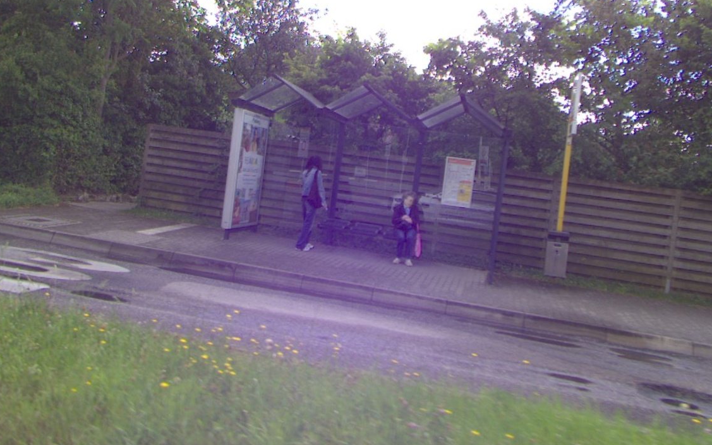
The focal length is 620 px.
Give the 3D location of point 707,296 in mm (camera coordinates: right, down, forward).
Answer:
(6142, 1235, 10983)

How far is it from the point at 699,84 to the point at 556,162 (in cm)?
400

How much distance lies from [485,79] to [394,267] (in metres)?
4.66

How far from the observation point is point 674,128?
13.9 metres

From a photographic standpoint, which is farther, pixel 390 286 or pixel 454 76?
pixel 454 76

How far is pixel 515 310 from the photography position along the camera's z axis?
812cm

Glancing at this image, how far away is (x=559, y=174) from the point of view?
37.2 ft

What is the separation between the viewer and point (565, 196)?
413 inches

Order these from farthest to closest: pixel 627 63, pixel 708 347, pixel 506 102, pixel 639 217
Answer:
1. pixel 627 63
2. pixel 506 102
3. pixel 639 217
4. pixel 708 347

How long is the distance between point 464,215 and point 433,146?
149 centimetres

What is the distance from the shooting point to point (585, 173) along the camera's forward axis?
11615 mm

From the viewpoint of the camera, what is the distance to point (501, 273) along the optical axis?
36.3 feet

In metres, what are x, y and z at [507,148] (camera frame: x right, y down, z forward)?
(2.36, -1.12, 9.64)

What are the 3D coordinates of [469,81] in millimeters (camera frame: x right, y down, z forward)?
(2247, -2704, 12278)

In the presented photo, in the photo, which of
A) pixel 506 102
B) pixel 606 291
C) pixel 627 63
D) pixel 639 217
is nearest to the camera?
pixel 606 291

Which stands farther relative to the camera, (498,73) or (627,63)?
(627,63)

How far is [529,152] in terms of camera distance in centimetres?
1206

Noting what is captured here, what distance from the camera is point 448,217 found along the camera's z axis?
11.9m

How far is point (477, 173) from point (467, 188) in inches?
14.4

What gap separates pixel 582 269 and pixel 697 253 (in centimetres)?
196

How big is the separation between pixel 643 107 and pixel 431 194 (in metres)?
4.63

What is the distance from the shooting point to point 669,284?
36.3 ft
